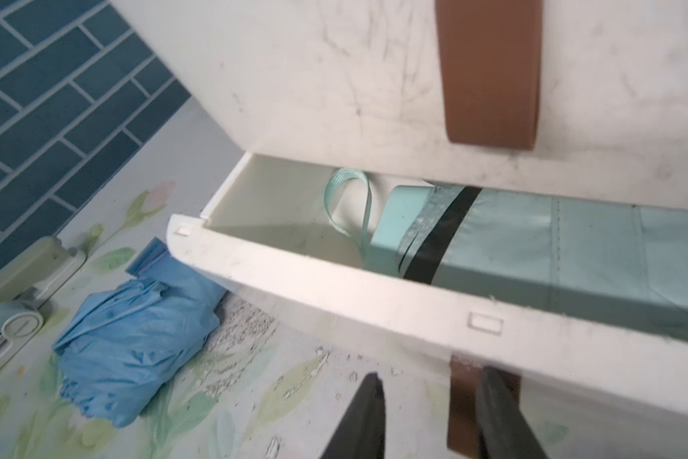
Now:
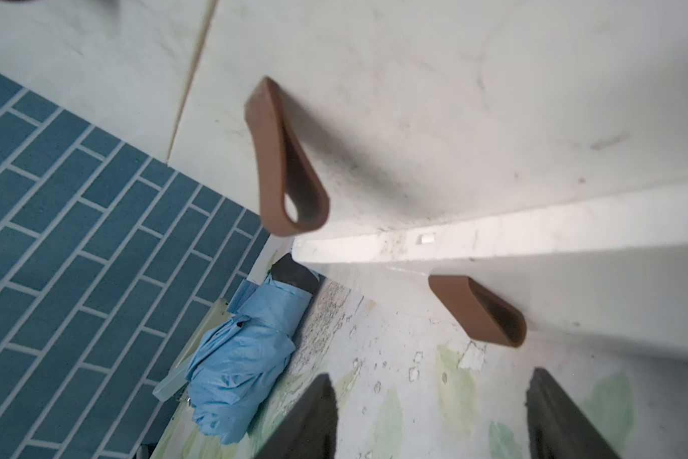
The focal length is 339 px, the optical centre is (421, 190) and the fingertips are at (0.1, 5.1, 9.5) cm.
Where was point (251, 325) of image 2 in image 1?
[171, 295]
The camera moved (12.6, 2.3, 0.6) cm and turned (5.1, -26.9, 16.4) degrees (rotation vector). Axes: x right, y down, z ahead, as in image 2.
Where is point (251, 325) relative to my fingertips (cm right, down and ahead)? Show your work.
In image 1: (171, 295)
Lens distortion: small
Corrected for the turn = (171, 295) rotated by (-5.1, 26.9, -16.4) degrees = (394, 345)
Parallax in x = 394 - 251 = 143 px
Pixels from centre = 394 - 421 = -27 px
Depth = (focal length * move right - pixels from centre * move ahead) / parallax = (339 * 12.6 - (-27) * 0.6) / 143 = (4271.4 - (-16.2)) / 143 = 4287.6 / 143 = 30.0 cm
Right of the camera: about -15.1 cm
Down from the camera: about 11.2 cm
Offset = (right, down, depth) - fingertips = (-15.1, 11.2, 30.0) - (0.1, 5.1, 9.5) = (-15.2, 6.1, 20.5) cm
Between the fingers? no
